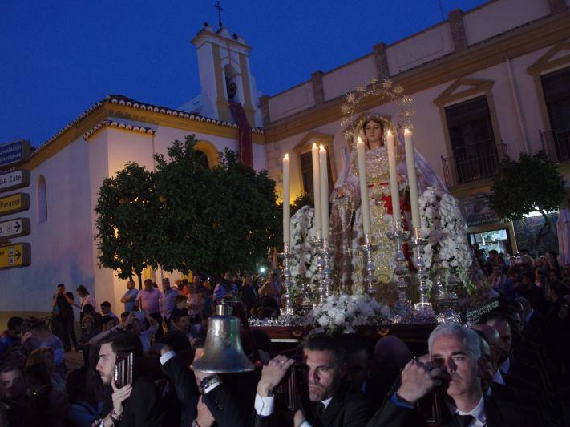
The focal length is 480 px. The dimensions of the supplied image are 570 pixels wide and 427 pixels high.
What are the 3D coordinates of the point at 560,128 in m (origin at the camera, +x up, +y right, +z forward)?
(2.33, 7.57, 13.18)

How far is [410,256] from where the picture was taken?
4.14 meters

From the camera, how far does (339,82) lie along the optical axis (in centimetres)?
1683

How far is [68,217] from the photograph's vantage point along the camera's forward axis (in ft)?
48.0

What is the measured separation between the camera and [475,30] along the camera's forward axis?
1424 cm

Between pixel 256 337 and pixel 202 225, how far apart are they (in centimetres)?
586

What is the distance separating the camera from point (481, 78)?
46.1 ft

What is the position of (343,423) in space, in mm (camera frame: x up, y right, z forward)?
(-811, 226, 1863)

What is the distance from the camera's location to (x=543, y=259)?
31.7ft

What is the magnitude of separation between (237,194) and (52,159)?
9373 mm

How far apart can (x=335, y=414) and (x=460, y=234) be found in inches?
94.6

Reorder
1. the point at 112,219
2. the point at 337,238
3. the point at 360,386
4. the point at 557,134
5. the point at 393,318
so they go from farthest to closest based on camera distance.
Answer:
the point at 557,134
the point at 112,219
the point at 337,238
the point at 393,318
the point at 360,386

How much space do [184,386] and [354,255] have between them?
2.33 metres

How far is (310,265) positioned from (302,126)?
13683 mm

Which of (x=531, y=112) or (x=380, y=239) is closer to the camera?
(x=380, y=239)

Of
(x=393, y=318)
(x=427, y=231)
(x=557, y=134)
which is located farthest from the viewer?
(x=557, y=134)

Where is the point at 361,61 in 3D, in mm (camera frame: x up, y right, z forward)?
(5186, 2621, 16414)

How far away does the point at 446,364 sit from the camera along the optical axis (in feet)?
5.51

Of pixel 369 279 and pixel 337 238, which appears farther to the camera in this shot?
pixel 337 238

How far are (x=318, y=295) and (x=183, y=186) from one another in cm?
545

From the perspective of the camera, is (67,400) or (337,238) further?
(337,238)

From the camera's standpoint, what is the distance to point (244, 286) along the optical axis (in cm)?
959

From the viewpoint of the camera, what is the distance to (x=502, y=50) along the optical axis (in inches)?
537
